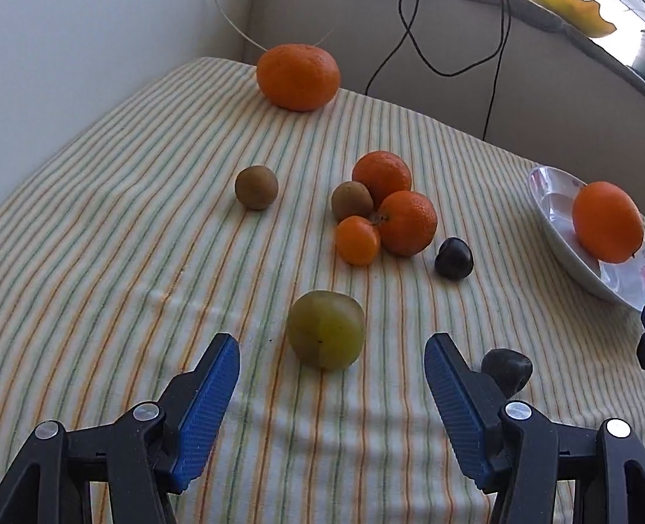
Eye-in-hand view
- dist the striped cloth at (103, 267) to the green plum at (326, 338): 10.9 centimeters.
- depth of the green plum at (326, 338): 13.5 centimeters.
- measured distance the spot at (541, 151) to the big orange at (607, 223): 38.6 centimeters.
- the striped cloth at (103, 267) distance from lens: 15.0 centimeters.
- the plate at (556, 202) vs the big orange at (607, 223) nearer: The big orange.
